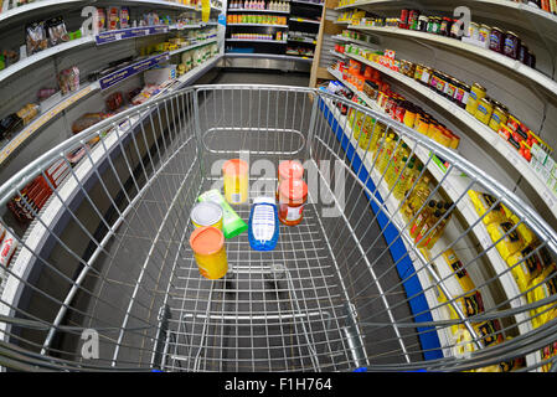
Question: Judging by the image, how wide do you think the grocery item in cart seen at (263, 225) is (inches)? Just the number.
Answer: 3.3

Question: From this photo, how wide is the orange plastic container seen at (210, 252) (inches)? Just the number.
Answer: 3.1

Question: Wider than 2.7 inches? I mean the yellow packaged product seen at (525, 267).
Answer: yep

Question: Depth reading at the grocery item in cart seen at (263, 225) (inches)? Just the number.
Answer: 38.9

